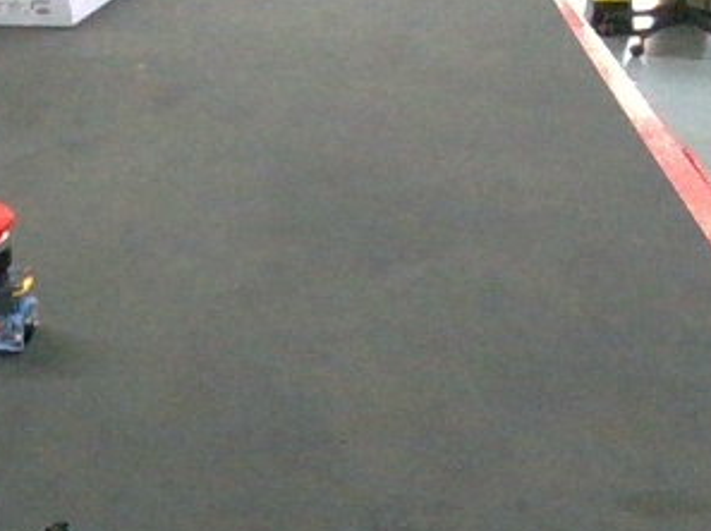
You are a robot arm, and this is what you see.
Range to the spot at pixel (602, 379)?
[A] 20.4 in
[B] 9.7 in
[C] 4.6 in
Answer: A
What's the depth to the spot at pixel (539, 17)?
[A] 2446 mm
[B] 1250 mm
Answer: B
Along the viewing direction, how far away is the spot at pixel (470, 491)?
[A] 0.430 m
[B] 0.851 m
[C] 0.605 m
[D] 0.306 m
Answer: A
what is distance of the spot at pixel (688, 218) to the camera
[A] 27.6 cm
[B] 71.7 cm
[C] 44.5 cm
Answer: B
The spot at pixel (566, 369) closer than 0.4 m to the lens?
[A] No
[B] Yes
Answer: A
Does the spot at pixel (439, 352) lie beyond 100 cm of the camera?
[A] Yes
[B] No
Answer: B
